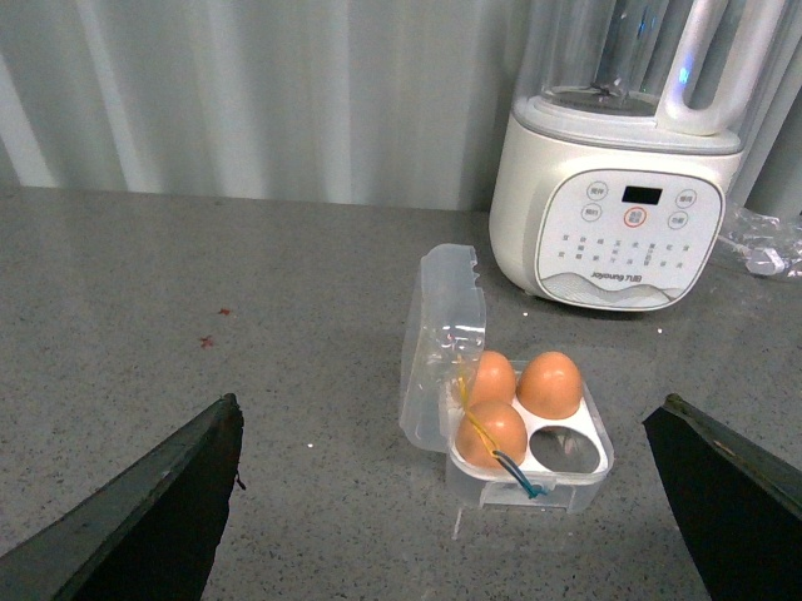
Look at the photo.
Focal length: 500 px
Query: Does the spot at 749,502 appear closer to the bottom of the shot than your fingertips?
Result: yes
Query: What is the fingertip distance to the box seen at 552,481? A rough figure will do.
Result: 21 cm
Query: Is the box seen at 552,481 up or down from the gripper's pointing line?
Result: down
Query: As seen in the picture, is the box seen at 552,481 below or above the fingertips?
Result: below
